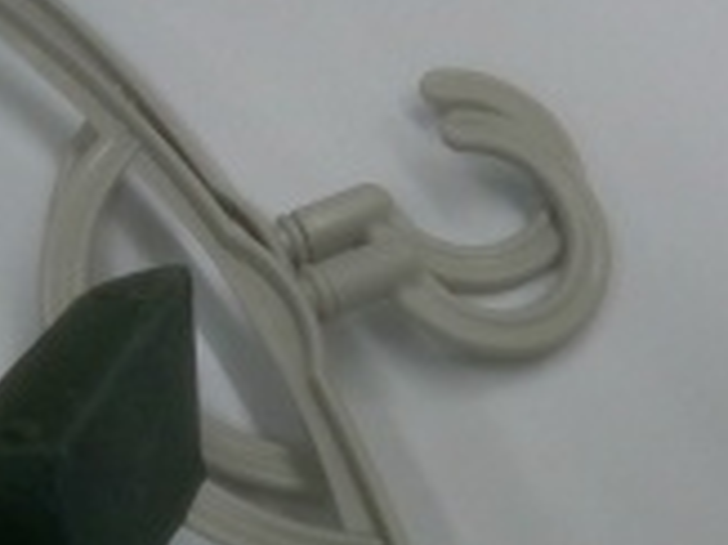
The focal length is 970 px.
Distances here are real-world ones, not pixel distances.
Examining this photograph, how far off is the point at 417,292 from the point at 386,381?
22 millimetres

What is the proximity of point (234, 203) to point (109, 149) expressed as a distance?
3.6cm

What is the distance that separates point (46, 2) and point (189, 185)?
72mm

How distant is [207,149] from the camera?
0.254 m

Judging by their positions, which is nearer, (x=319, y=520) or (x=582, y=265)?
(x=319, y=520)

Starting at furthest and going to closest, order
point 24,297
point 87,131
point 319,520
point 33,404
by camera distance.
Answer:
1. point 87,131
2. point 24,297
3. point 319,520
4. point 33,404

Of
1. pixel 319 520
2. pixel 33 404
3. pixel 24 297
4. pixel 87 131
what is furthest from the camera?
pixel 87 131

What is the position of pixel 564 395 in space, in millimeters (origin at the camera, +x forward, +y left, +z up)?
(224, -47, -29)

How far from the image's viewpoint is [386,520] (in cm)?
19.7

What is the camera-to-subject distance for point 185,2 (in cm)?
28.0

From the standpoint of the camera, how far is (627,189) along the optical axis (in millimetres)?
257

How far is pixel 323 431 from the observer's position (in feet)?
0.686

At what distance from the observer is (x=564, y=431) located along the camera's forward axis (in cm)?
21.9

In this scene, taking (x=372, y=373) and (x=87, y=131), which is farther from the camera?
(x=87, y=131)

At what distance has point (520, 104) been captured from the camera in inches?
10.28

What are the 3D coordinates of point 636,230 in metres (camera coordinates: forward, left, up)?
(0.251, -0.071, 0.011)

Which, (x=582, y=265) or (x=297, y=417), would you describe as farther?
(x=582, y=265)

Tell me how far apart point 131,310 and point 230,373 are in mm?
131

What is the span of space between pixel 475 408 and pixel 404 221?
51 mm

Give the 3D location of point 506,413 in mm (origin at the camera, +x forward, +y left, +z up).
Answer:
(220, -33, -32)

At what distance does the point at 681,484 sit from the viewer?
0.215 m

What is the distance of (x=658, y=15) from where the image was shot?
0.963 ft
